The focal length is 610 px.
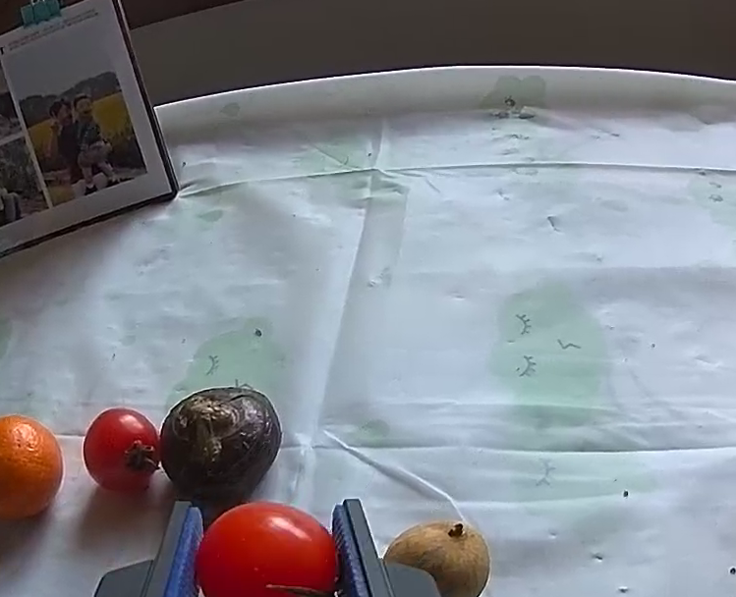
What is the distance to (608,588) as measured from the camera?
0.141 meters

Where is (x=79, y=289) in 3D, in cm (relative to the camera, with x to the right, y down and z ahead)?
(-15.2, -0.7, 29.5)

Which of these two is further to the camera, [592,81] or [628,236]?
[592,81]

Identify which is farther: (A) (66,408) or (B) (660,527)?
(A) (66,408)

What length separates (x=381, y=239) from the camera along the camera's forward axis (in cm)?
28.5

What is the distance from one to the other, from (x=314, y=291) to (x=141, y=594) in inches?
7.41

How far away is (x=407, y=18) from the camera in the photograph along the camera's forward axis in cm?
63.6

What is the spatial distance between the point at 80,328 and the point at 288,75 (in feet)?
1.685

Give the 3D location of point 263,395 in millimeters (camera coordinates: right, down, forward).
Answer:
(-35, 33, 200)

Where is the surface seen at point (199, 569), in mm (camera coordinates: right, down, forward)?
(-31, 51, 102)

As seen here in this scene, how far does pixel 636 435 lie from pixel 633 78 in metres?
0.293

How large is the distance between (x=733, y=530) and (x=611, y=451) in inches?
1.91

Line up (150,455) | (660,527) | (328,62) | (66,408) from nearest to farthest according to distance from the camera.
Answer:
(660,527) < (150,455) < (66,408) < (328,62)

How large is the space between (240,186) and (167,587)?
0.295 meters

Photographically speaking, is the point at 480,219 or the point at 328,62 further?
the point at 328,62

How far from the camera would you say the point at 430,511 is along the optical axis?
170mm

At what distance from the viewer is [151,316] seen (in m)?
0.266

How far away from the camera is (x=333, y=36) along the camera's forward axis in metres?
0.658

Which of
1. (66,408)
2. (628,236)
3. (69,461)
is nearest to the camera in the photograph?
(69,461)

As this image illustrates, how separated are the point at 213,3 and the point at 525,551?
69.9cm

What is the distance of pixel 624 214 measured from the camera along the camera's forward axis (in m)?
0.275

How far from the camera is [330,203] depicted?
317mm

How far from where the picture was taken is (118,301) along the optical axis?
280 mm
